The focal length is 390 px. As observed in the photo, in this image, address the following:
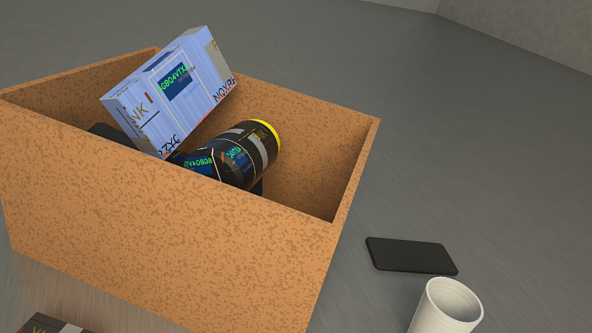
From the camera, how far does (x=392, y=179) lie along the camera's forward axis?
89.2cm

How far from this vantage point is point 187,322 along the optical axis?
46.4 cm

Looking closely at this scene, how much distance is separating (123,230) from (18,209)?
0.15m

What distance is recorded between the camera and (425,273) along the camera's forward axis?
64.0cm

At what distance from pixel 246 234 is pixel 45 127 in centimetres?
23.2

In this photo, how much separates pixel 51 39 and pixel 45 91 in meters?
0.90

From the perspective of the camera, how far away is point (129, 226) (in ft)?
1.38

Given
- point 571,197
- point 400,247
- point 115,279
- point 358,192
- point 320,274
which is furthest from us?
point 571,197

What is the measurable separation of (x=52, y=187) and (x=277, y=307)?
0.928 feet

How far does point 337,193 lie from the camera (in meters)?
0.66

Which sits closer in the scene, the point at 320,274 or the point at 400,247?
the point at 320,274

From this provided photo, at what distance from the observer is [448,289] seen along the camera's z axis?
48.3 cm

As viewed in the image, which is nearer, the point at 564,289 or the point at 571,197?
the point at 564,289

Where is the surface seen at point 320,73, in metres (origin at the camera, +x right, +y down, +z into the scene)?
(0.095, -0.358, 1.475)

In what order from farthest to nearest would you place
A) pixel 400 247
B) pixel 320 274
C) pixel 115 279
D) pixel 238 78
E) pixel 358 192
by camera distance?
pixel 358 192, pixel 400 247, pixel 238 78, pixel 115 279, pixel 320 274

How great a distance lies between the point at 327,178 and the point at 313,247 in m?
0.31

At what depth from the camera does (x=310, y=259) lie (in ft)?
1.18

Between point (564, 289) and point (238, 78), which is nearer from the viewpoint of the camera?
point (238, 78)

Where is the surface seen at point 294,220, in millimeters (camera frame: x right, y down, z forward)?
(-1, 48, 345)

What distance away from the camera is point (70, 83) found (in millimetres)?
500

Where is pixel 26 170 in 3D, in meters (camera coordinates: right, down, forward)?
(-0.301, 0.005, 0.431)

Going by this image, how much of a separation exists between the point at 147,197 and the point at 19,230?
22.8cm

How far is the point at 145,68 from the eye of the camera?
1.554 feet
